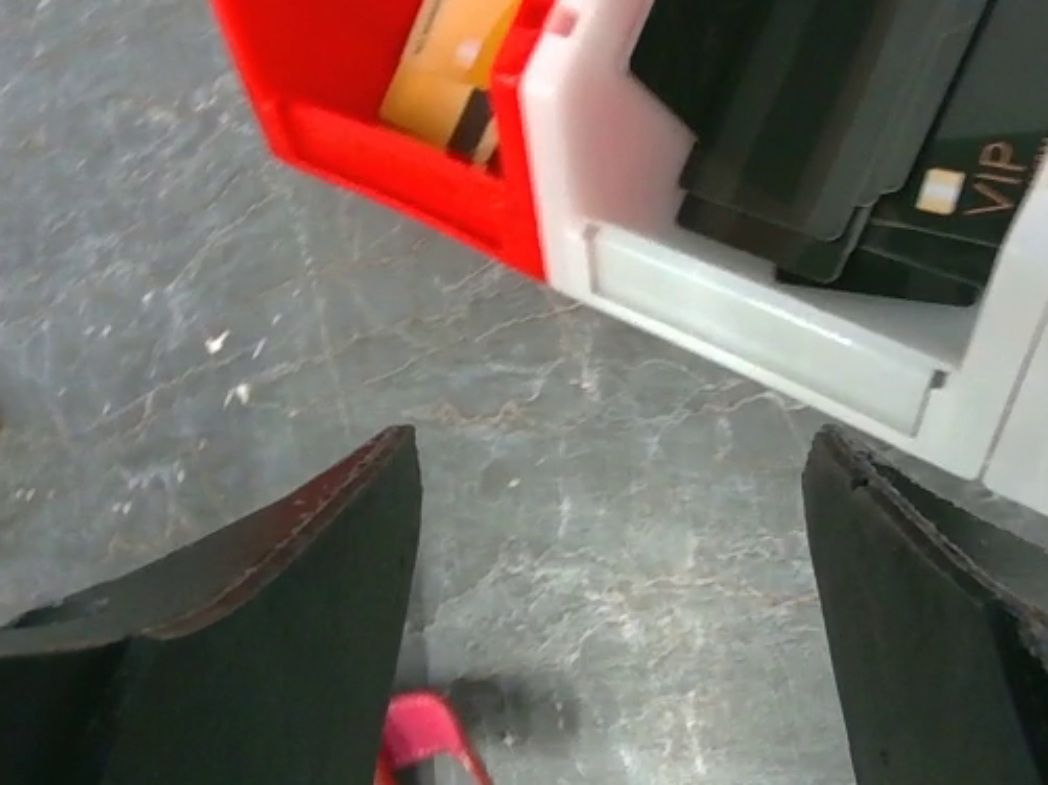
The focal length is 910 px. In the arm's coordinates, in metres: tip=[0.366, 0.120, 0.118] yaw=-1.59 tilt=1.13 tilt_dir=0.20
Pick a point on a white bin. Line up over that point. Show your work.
White bin: pixel (744, 307)
Going straight down, the gripper lands at: (780, 472)
Gap right in the image ≈ 0.004 m
Gap up in the image ≈ 0.036 m
Image right, in the arm's axes = (cos(yaw), sin(yaw)) = (cos(-1.59), sin(-1.59)) = (-0.019, -1.000)
Image up, in the arm's axes = (-sin(yaw), cos(yaw)) = (1.000, -0.019)
Move = gap right * image right + gap up * image up = 0.004 * (-0.019, -1.000) + 0.036 * (1.000, -0.019) = (0.036, -0.005) m
Target = tip + move = (0.366, 0.120) + (0.036, -0.005) = (0.402, 0.115) m
Length of the move = sqrt(0.036^2 + (-0.005)^2) = 0.036 m
Already lined up (within 0.02 m)? 0.036 >= 0.02, so no
